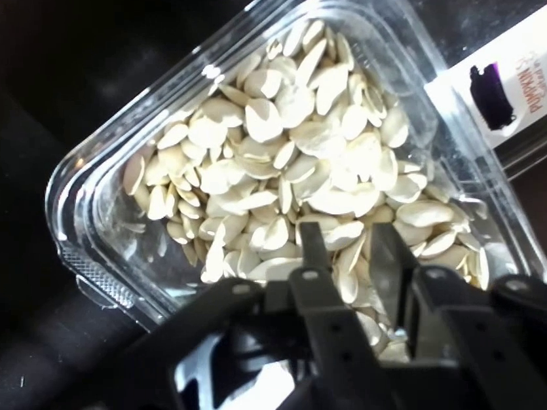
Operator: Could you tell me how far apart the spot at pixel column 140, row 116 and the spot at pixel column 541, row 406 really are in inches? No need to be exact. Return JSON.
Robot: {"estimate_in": 5}
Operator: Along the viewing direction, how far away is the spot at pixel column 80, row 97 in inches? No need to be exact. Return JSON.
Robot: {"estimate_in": 8}
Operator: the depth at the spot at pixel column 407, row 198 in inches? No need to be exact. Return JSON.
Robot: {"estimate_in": 8}
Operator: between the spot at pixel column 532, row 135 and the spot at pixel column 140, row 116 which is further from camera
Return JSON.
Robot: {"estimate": "spot at pixel column 532, row 135"}
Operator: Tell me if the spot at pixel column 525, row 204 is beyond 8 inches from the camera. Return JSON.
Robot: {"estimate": true}
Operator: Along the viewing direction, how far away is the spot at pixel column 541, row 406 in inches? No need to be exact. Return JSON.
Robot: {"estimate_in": 3}
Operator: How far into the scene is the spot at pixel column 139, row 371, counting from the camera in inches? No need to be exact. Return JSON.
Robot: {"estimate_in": 4}
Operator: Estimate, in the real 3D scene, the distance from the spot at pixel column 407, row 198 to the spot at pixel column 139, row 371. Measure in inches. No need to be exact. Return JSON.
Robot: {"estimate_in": 5}
